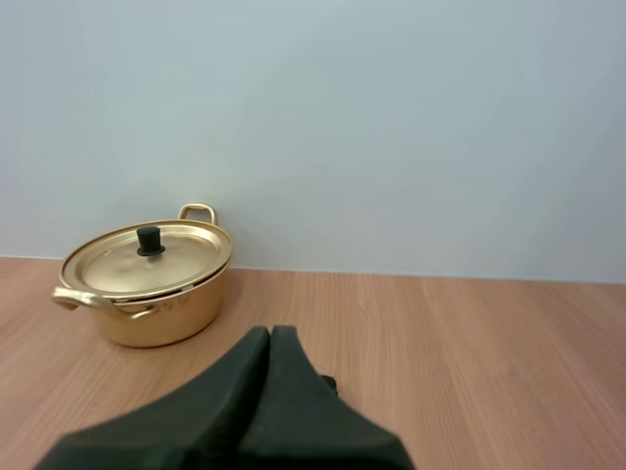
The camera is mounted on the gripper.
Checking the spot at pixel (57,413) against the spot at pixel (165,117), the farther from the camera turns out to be the spot at pixel (165,117).
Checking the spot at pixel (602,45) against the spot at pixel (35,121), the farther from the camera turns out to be the spot at pixel (35,121).
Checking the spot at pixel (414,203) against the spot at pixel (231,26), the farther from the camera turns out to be the spot at pixel (414,203).
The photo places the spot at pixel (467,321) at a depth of 412 mm.
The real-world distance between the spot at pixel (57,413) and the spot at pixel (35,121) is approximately 342 mm.
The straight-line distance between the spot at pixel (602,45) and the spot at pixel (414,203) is 236 mm.
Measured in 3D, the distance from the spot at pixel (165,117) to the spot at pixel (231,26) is 125 mm.
